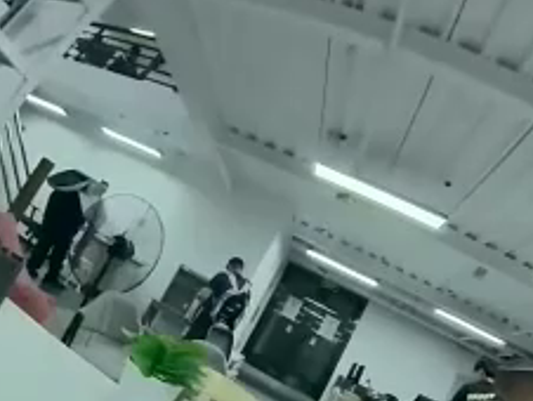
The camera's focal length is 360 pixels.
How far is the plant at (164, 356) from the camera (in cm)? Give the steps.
Physical size ≈ 12.7 cm
Endpoints: (133, 343), (205, 373)
Size in the image = sqrt((205 - 133)^2 + (373 - 343)^2) = 78 px
Depth = focal length * physical size / size in the image = 360 * 12.7 / 78 = 58.6 cm
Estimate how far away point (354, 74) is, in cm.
241.9
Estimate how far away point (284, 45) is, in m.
2.499
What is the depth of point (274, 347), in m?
4.728
